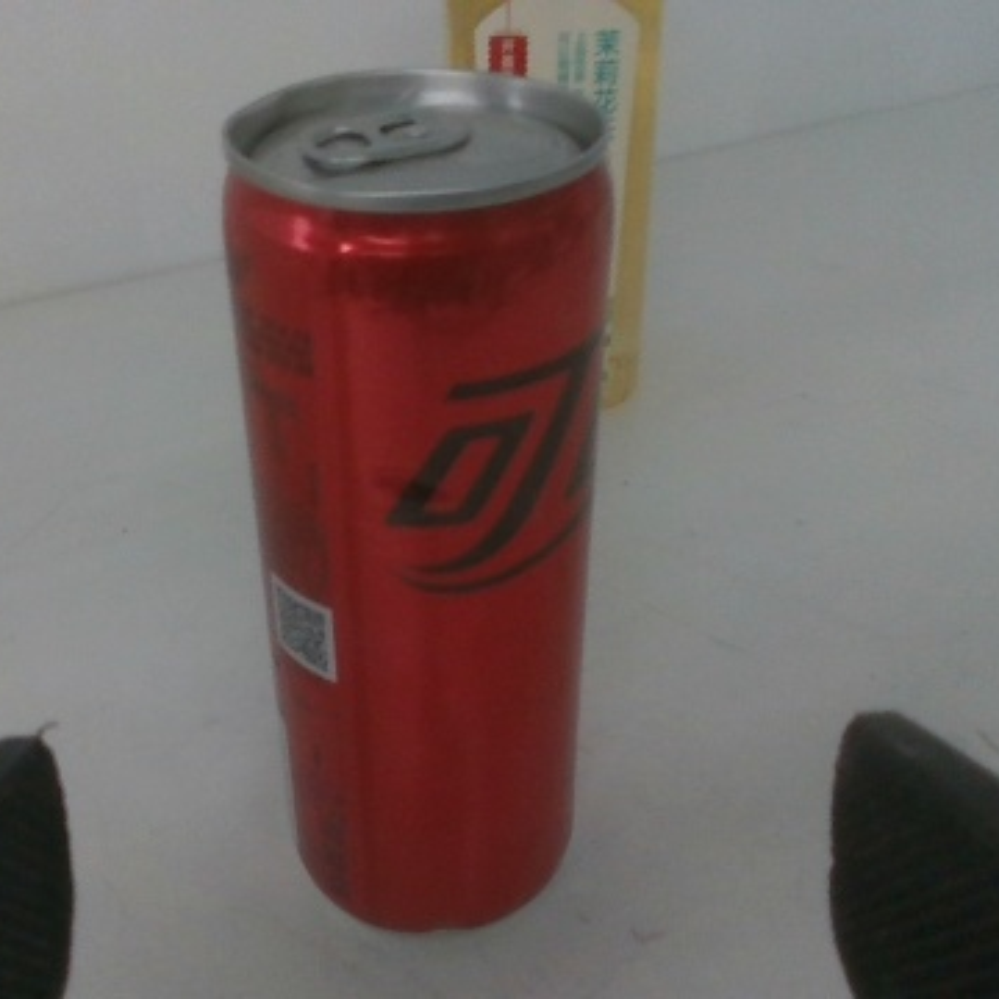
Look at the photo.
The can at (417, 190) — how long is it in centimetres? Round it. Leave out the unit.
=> 15
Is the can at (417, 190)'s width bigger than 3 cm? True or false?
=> True
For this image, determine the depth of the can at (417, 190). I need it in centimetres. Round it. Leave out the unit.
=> 15
